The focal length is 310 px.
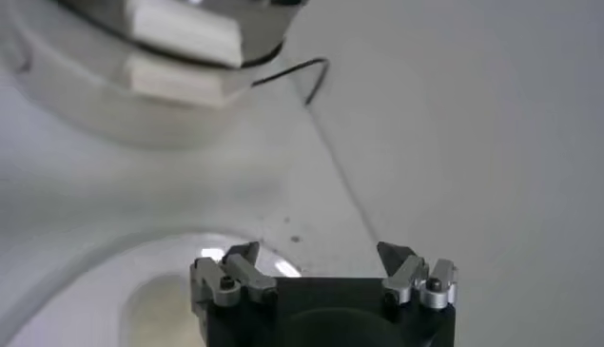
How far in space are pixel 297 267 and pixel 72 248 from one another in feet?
0.756

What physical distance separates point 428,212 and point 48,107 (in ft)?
1.607

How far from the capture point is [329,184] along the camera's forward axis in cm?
48.9

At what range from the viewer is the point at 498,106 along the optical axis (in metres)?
0.372

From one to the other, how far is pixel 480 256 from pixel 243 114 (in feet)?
1.246

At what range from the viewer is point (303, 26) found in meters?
0.679

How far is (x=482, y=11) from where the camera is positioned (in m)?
0.385

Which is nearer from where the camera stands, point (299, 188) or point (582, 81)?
point (582, 81)

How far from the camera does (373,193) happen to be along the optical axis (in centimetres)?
52.8

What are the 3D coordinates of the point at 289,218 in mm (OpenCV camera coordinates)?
(-17, 60, 421)

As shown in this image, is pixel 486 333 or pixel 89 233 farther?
pixel 486 333

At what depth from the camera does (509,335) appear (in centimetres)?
37.5

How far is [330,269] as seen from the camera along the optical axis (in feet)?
1.364

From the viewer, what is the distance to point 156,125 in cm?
38.0

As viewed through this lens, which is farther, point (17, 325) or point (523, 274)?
point (523, 274)

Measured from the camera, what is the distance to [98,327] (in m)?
0.260

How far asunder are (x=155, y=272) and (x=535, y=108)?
43.7 centimetres

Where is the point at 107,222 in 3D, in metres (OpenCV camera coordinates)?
(-0.192, 0.049, 0.307)

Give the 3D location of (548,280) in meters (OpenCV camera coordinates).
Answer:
(0.274, 0.119, 0.340)

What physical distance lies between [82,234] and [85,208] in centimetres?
2.6

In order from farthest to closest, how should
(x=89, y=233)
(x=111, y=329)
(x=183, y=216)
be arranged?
(x=183, y=216), (x=89, y=233), (x=111, y=329)

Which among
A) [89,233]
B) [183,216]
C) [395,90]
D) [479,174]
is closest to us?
[89,233]

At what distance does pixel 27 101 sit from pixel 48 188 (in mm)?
103
